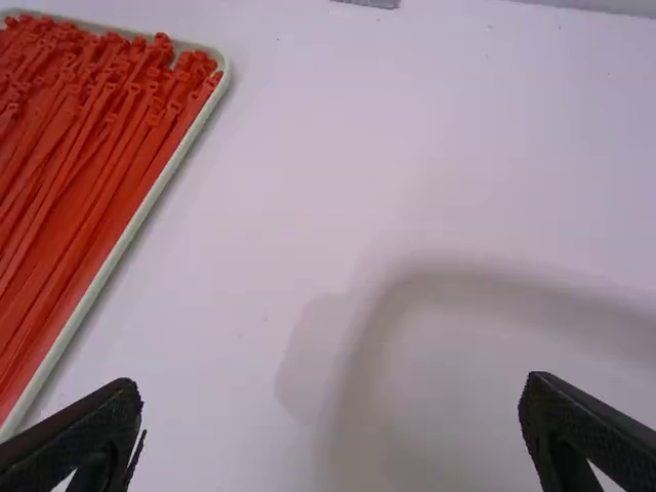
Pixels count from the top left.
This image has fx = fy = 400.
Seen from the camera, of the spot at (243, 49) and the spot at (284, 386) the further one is the spot at (243, 49).
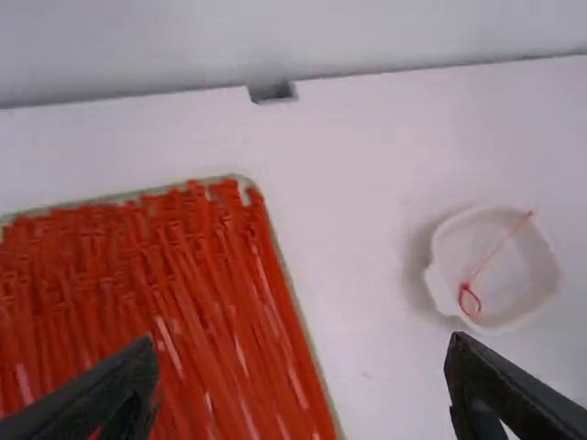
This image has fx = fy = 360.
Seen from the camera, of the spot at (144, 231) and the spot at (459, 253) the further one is the spot at (459, 253).
